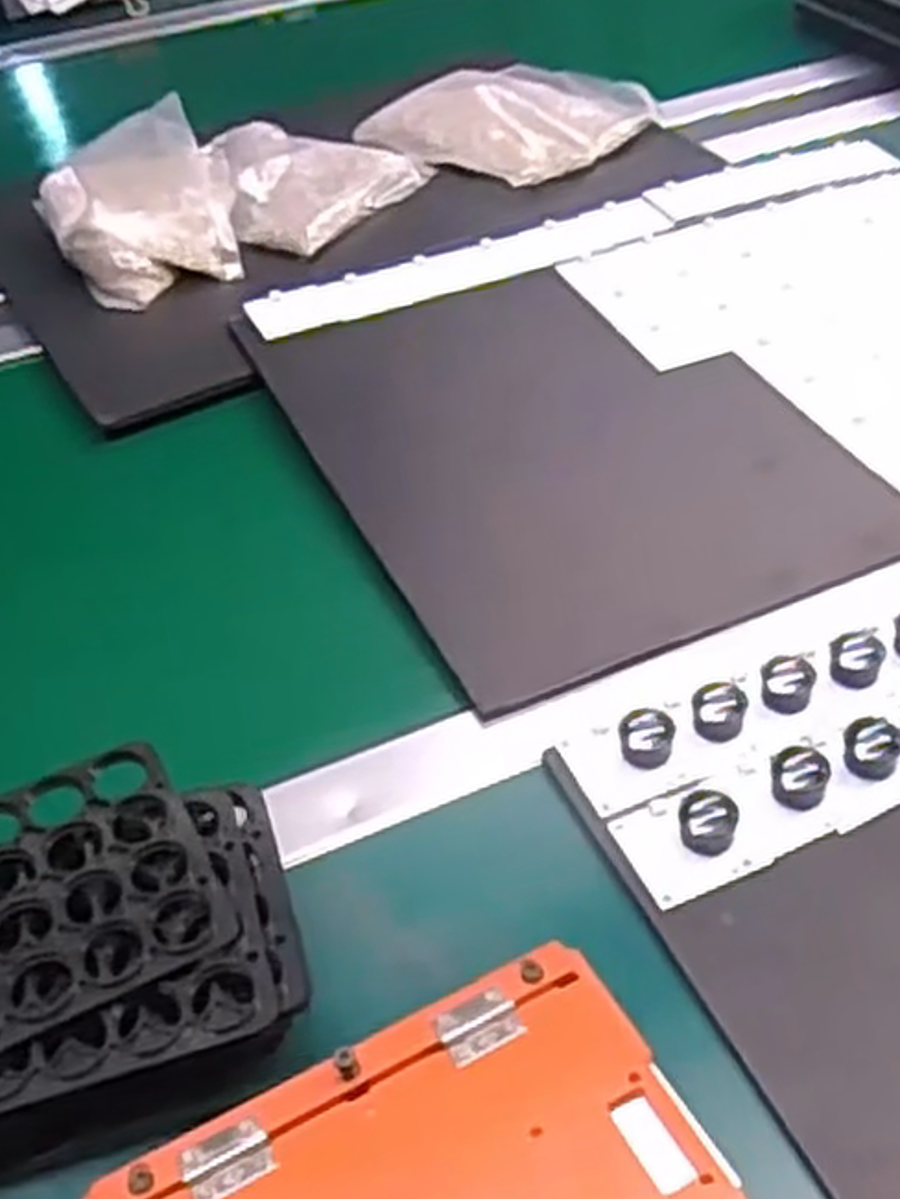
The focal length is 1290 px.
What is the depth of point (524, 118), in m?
0.925
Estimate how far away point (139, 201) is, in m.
0.825
